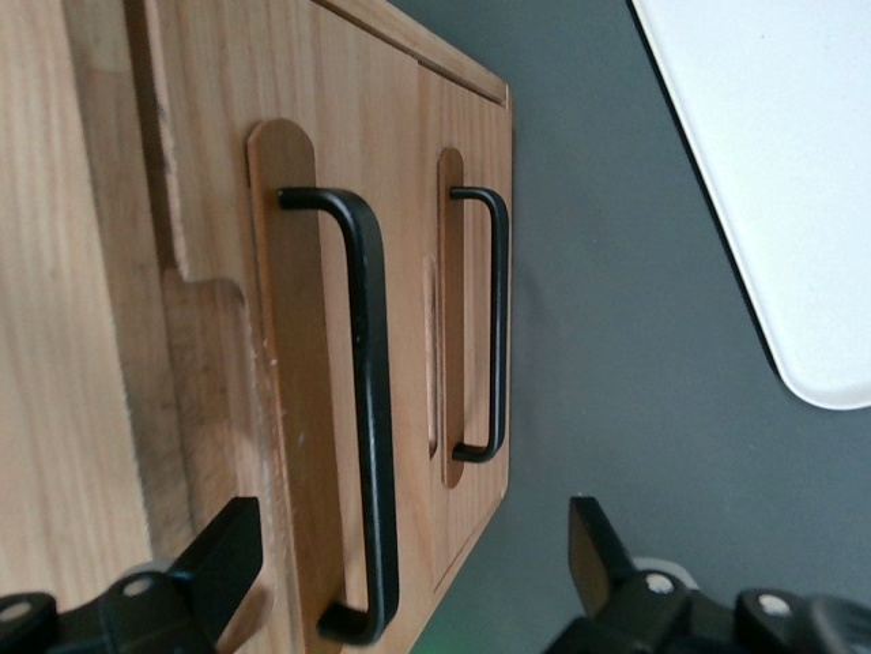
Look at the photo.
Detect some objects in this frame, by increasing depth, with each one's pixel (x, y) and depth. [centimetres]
wooden cabinet: [174, 349], 14.3 cm
white tray: [772, 98], 33.1 cm

